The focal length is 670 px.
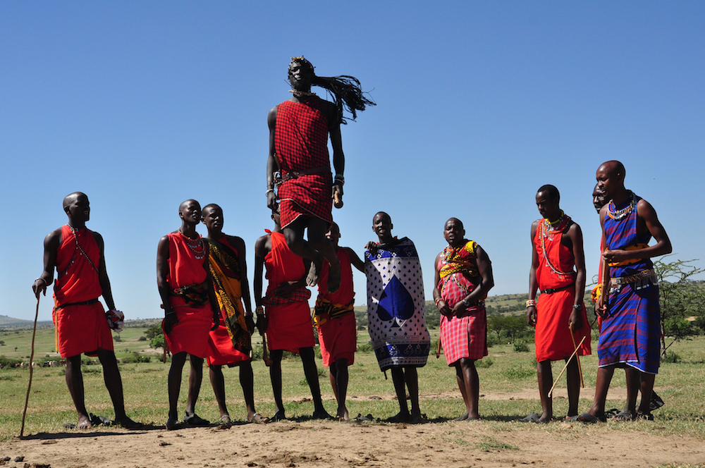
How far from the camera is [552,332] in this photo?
738 centimetres

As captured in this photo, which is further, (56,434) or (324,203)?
(56,434)

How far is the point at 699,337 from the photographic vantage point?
29.8 metres

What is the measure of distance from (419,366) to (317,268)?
8.05 feet

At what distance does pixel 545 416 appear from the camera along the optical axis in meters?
7.22

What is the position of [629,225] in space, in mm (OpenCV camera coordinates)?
(2823, -90, 6879)

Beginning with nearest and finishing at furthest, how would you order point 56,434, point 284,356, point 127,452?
point 127,452, point 56,434, point 284,356

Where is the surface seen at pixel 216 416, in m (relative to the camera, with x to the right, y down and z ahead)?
(-1.93, 2.59, 9.58)

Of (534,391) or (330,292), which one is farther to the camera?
(534,391)

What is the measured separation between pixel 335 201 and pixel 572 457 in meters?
2.82

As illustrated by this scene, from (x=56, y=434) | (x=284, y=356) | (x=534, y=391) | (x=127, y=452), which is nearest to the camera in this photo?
(x=127, y=452)

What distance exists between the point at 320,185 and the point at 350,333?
249 cm

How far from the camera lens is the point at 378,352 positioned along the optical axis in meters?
7.73

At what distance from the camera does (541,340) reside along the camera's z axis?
746 centimetres

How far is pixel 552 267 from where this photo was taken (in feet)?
24.3

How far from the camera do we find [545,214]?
748 centimetres

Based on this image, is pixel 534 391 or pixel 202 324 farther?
pixel 534 391

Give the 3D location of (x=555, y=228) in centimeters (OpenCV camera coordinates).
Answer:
(224, -6, 743)

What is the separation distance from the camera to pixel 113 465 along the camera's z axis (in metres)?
5.14

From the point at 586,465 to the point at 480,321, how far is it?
2722 millimetres

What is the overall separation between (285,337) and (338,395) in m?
0.88

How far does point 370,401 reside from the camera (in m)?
11.5

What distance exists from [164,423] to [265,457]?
11.5 ft
